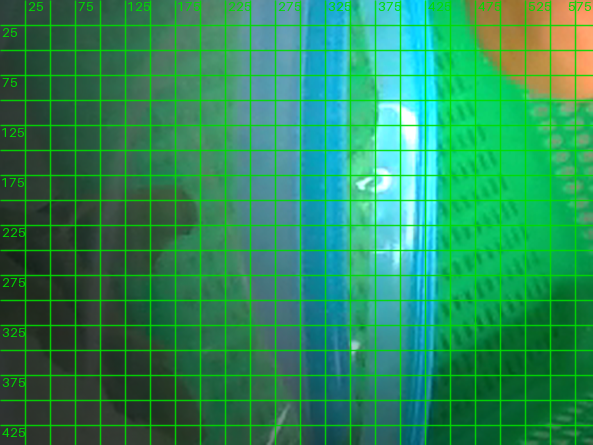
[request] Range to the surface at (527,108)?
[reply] 39.0 centimeters, roughly.
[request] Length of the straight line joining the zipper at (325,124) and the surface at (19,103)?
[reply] ~19.4 centimeters
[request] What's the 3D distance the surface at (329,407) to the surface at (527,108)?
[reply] Approximately 32.4 centimeters.
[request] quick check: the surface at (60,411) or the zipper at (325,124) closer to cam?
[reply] The zipper at (325,124), it seems.
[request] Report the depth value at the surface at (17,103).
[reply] 26.5 centimeters.
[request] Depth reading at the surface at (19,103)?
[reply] Maybe 26.5 centimeters.
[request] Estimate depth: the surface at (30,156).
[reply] 26.4 centimeters.
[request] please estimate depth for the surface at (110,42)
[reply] It's roughly 25.6 centimeters from the lens.
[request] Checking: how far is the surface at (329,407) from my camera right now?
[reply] 8.9 centimeters from the camera.
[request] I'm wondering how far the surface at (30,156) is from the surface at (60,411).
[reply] Best guess: 7.4 centimeters.
